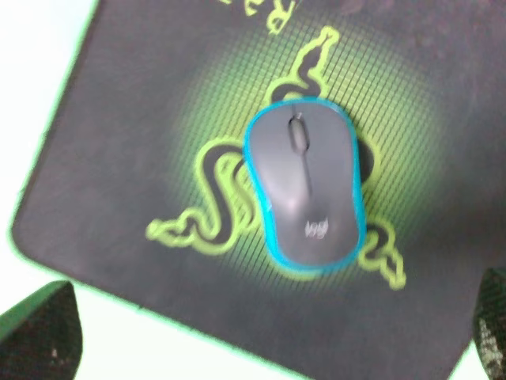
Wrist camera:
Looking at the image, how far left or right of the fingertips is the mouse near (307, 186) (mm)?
23 to the right
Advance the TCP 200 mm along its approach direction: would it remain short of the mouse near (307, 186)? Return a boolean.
False
